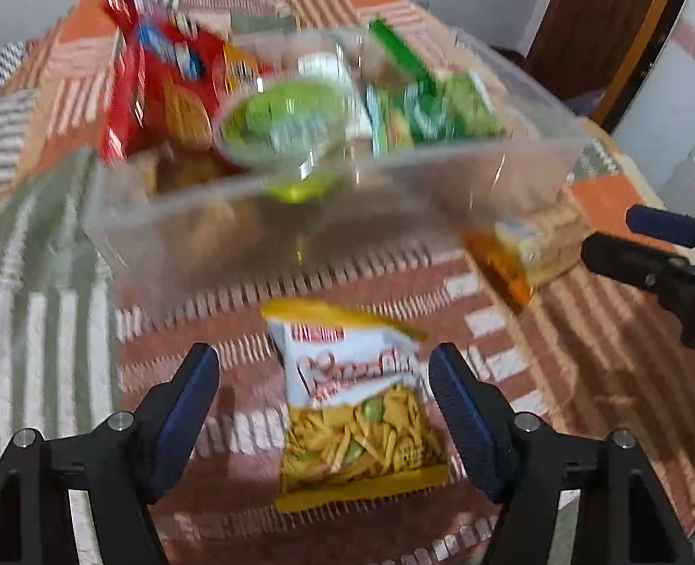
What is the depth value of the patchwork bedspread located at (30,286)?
16.0 centimeters.
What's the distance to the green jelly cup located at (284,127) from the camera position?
12.1 centimeters.
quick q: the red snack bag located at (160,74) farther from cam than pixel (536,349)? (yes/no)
No.
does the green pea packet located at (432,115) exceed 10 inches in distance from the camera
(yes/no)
No.
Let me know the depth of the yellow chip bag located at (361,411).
12.3 centimeters.
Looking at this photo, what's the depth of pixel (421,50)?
46.2 centimeters.
